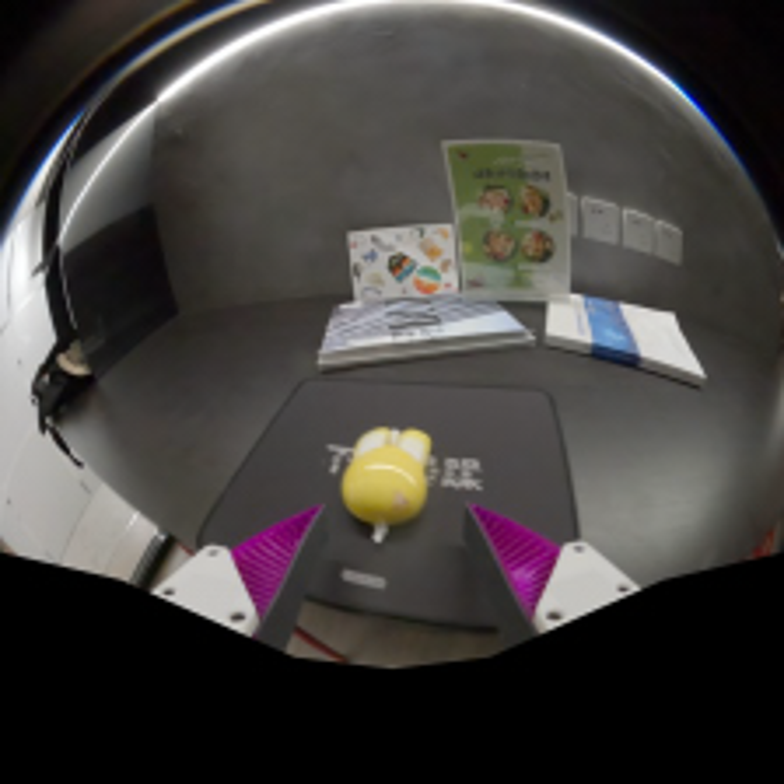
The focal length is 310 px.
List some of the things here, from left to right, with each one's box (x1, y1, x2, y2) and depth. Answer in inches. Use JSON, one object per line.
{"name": "black mat", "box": [200, 382, 578, 626], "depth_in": 10.1}
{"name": "stack of magazines", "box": [318, 298, 536, 371], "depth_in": 18.3}
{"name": "yellow toy", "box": [343, 427, 430, 542], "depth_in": 7.7}
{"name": "white patterned card", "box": [346, 224, 458, 301], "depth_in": 22.6}
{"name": "green brochure", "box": [444, 140, 570, 301], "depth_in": 16.6}
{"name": "white book", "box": [546, 294, 707, 385], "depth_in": 14.3}
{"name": "white wall socket", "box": [581, 196, 620, 245], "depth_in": 17.1}

